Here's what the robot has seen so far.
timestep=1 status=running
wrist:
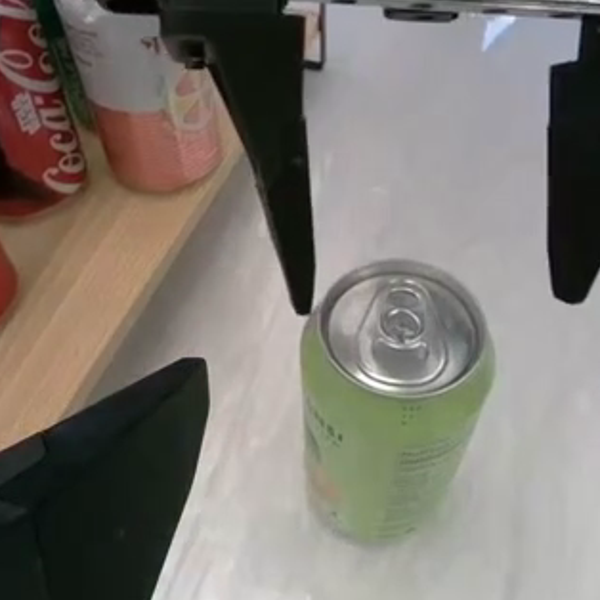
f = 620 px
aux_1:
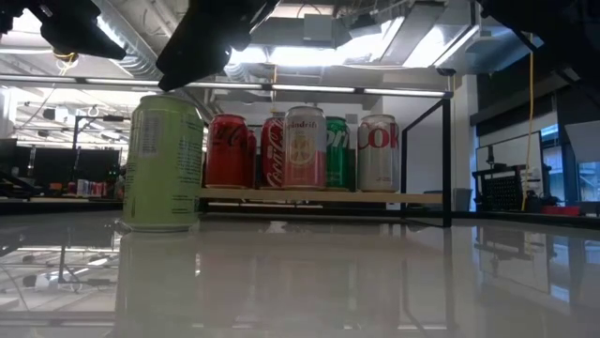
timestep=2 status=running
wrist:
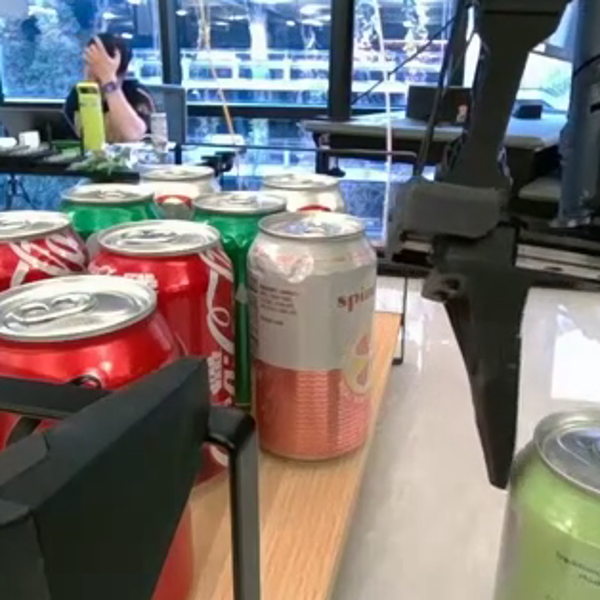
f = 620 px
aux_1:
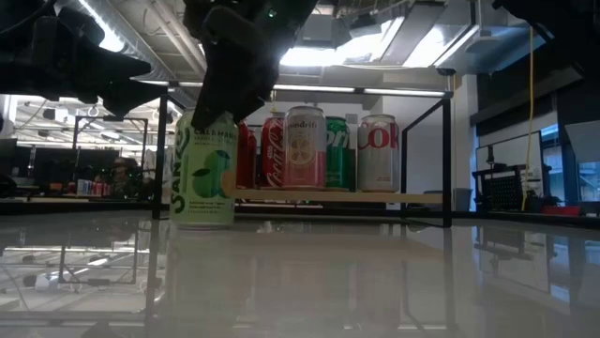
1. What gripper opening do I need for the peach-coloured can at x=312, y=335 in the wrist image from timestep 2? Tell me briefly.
I'd say 0.062 meters.
